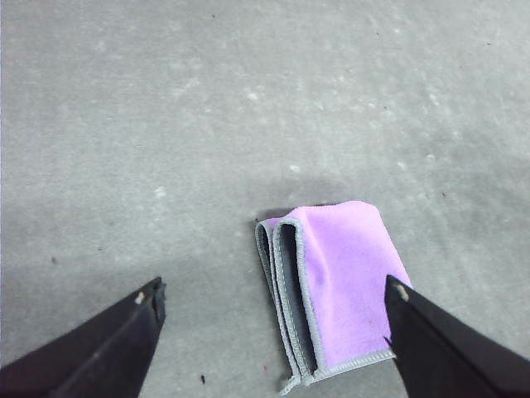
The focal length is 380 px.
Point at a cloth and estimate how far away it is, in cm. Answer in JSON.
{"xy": [328, 257], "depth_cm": 31.1}
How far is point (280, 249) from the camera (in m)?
0.289
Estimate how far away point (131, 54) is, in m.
0.352
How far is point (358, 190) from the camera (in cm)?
37.1
